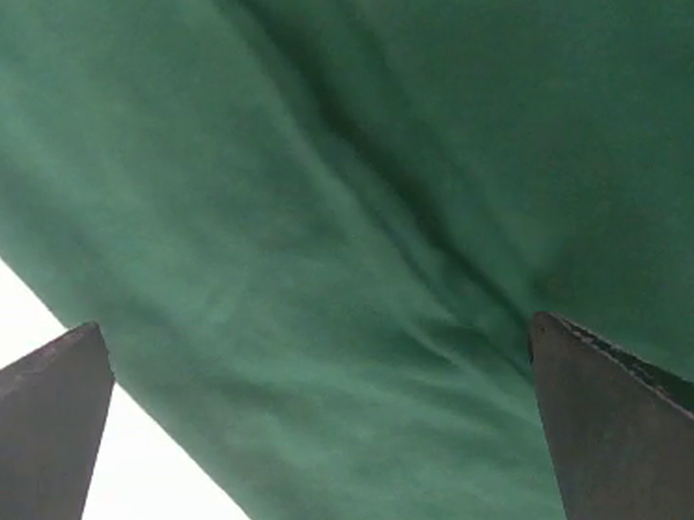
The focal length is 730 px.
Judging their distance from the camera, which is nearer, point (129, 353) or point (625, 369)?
point (625, 369)

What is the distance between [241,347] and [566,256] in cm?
8.8

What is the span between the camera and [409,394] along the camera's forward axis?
18.5 centimetres

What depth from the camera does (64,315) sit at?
203mm

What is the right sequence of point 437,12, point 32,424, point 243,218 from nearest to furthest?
1. point 32,424
2. point 437,12
3. point 243,218

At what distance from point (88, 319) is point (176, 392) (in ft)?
0.11

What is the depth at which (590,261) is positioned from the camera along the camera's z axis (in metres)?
0.16

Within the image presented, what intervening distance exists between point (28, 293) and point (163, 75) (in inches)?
3.67

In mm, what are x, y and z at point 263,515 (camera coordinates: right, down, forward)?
(-25, 78, 220)

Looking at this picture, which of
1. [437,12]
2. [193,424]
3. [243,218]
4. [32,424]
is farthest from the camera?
[193,424]

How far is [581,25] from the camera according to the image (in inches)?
5.33

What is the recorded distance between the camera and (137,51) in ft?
0.54

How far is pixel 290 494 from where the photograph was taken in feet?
0.70

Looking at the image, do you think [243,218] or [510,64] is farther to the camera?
[243,218]

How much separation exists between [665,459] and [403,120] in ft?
0.29

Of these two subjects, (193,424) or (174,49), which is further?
(193,424)

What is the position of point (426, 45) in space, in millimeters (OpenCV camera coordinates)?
(16, -43, 146)

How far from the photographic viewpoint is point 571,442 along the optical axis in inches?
4.94

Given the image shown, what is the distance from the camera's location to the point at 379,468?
198 mm

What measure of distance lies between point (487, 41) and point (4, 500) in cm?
11.6

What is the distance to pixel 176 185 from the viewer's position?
0.576 feet

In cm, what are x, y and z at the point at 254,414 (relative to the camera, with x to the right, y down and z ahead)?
(-2.6, 4.4, 20.3)

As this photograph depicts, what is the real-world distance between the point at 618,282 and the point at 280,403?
0.310ft
